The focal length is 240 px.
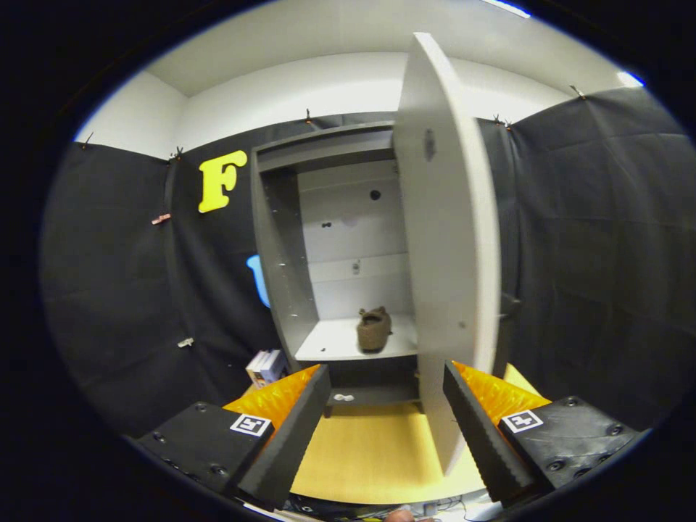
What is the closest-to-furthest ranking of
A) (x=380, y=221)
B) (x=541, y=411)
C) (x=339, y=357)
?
(x=541, y=411) < (x=339, y=357) < (x=380, y=221)

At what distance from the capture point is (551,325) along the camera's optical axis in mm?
740

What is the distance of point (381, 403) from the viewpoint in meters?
0.543

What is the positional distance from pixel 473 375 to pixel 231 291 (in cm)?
105.7

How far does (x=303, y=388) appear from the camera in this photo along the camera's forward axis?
0.382 feet

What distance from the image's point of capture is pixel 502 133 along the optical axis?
2.816 ft

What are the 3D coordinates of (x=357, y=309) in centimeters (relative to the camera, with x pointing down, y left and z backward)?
(19.9, -3.2, -84.2)

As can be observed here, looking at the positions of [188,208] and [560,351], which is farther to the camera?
[188,208]

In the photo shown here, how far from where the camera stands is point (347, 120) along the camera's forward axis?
0.889 m

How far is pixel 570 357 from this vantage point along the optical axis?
0.592 m

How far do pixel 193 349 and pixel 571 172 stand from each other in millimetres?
1887

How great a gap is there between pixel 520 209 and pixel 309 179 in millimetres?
968

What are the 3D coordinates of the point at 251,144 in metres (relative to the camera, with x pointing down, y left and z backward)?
(-0.607, 0.468, -0.909)

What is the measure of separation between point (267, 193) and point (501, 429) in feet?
2.136

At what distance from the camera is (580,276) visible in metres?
0.589

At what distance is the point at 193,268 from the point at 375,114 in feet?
3.692

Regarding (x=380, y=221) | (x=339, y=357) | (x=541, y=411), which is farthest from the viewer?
(x=380, y=221)

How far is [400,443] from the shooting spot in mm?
465

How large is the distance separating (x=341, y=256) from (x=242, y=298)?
0.522m

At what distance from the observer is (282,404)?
9.7 cm

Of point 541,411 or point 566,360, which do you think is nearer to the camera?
point 541,411

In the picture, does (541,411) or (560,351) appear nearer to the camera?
(541,411)

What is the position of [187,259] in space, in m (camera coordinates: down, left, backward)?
(-0.015, 0.755, -0.926)
